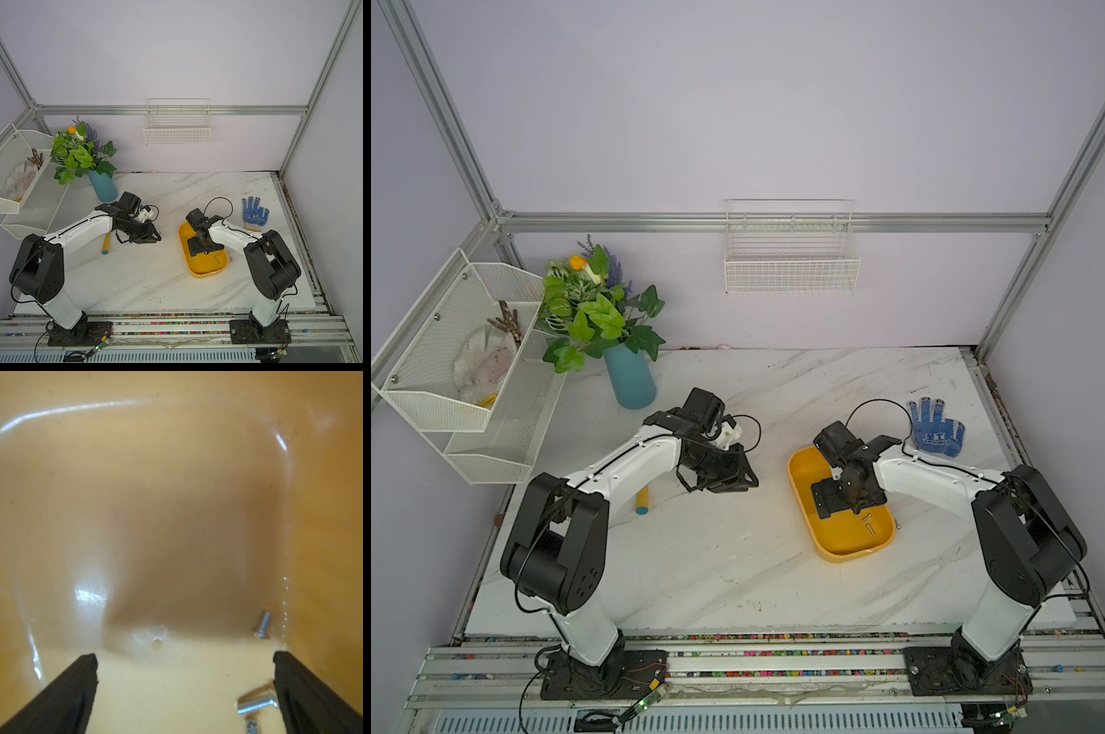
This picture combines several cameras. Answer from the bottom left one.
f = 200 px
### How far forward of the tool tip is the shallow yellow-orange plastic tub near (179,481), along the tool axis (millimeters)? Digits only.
36

